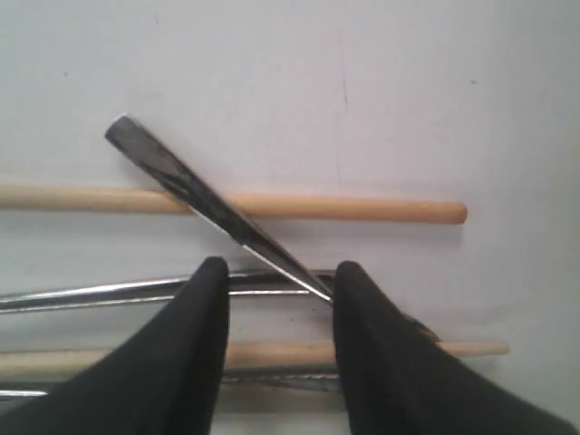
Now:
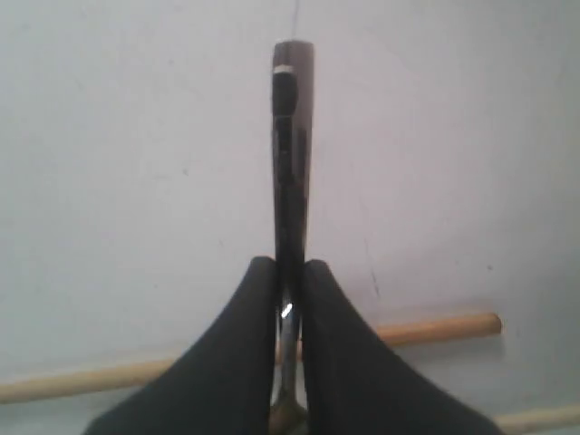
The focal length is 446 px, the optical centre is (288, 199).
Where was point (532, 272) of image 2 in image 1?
[511, 92]
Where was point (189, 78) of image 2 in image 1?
out of view
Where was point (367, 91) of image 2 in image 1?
out of view
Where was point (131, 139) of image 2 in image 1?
out of view
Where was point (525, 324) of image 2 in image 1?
[493, 150]
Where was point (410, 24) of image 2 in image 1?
out of view
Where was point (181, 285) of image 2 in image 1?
[111, 77]
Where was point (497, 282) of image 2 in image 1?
[474, 101]
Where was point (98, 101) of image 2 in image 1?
out of view
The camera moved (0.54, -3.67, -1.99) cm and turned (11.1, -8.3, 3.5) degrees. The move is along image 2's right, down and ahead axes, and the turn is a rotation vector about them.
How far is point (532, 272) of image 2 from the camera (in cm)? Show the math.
Same point in image 1: (511, 92)
Lens distortion: small
With the camera's turn undone = (511, 92) rotated by (-11.1, 8.3, -3.5) degrees = (585, 159)
Disparity in y = 159 - 272 = -113 px
Pixels from centre = 159 - 199 = -40 px
Depth = (focal length · move down - pixels from centre · move ahead) / disparity = (446 · (-3.67) - (-40) · (-1.99)) / (-113) = (-1636.82 - 79.6) / (-113) = -1716.42 / (-113) = 15.2 cm
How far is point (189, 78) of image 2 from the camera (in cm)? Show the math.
Same point in image 1: out of view, so can't triangulate
Estimated depth ≈ 15.2 cm
